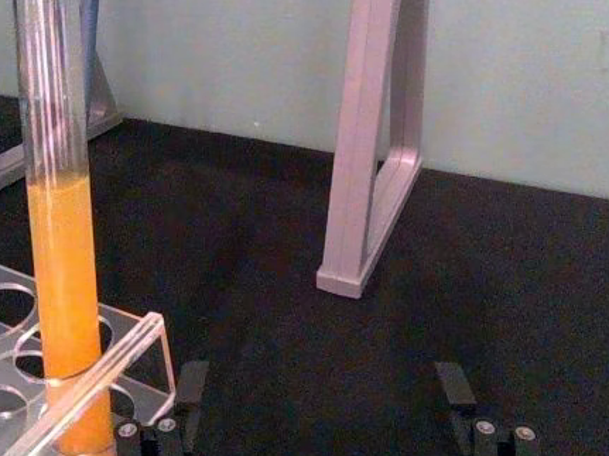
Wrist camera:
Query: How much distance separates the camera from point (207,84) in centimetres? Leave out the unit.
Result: 48.0
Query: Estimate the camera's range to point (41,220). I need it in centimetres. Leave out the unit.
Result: 15.8
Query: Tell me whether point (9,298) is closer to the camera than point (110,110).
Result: Yep
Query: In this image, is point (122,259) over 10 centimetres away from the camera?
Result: Yep
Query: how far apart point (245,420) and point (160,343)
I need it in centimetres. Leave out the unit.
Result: 7.1
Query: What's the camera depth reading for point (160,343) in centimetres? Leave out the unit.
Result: 18.9
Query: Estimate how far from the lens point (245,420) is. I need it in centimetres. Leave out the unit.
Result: 24.1
